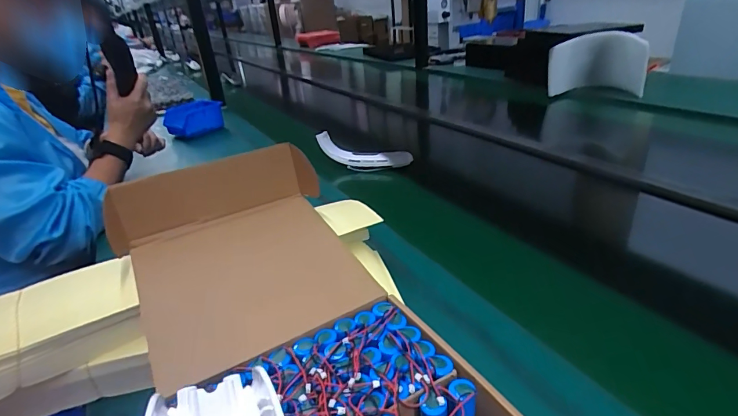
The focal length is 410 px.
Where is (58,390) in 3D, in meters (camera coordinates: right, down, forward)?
(-0.276, 0.162, 0.365)

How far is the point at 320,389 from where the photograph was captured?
0.944 feet

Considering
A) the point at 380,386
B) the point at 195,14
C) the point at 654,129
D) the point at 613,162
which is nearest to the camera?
the point at 380,386

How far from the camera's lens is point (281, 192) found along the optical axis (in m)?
0.487

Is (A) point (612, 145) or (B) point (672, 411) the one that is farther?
(A) point (612, 145)

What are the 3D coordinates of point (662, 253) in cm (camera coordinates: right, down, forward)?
(100.5, 15.6, 140.7)

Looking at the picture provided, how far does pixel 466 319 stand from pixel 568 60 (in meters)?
1.061

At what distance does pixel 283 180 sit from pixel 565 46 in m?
1.018

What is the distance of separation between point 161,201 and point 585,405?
440 millimetres

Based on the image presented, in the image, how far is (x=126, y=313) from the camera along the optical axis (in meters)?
0.371

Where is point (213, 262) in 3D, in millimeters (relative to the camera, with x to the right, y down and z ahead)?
(-169, 59, 445)

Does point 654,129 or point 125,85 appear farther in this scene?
point 654,129

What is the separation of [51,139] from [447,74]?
1.532 meters

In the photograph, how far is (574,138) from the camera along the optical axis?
1.288 meters

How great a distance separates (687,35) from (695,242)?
68.4cm

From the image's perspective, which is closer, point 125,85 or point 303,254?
point 303,254

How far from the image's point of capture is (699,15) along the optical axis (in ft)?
4.269

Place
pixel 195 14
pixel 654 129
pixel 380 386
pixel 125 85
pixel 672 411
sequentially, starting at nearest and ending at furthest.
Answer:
1. pixel 380 386
2. pixel 672 411
3. pixel 125 85
4. pixel 654 129
5. pixel 195 14

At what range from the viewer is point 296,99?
2328mm

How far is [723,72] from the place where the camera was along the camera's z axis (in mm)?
1353

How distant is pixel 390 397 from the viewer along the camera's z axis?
0.918ft

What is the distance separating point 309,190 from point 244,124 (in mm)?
806

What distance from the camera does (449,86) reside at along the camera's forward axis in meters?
2.002
